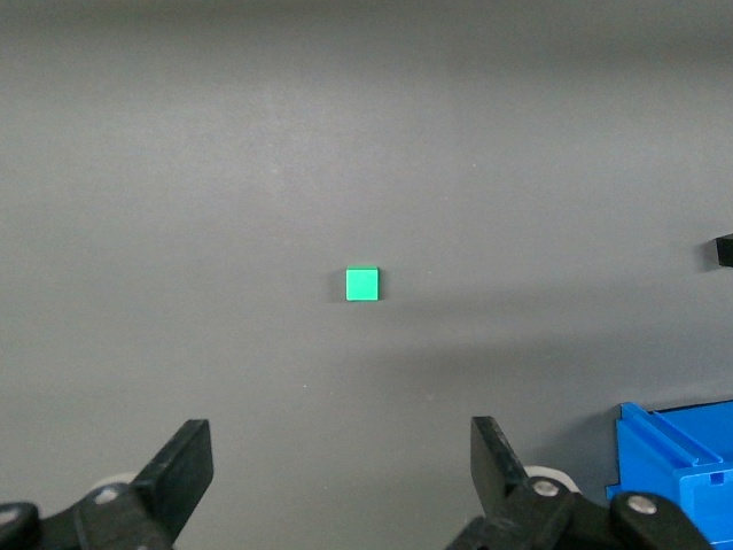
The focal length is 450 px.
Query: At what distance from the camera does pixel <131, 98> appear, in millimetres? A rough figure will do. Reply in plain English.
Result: Roughly 510 mm from the viewpoint.
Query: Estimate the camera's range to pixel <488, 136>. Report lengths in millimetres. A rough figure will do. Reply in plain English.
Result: Maybe 519 mm.
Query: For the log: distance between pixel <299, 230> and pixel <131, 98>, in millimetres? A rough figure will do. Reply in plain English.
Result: Roughly 243 mm in a straight line.
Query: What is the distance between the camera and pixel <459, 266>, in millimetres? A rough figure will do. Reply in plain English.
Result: That's 541 mm.
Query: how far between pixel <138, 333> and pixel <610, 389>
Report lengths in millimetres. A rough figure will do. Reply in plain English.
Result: Roughly 602 mm.
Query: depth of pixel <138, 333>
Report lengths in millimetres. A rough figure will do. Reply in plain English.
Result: Its depth is about 550 mm.
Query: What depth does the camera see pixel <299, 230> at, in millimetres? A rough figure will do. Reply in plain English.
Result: About 537 mm from the camera.
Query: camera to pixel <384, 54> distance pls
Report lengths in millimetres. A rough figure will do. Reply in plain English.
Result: It's 506 mm away.
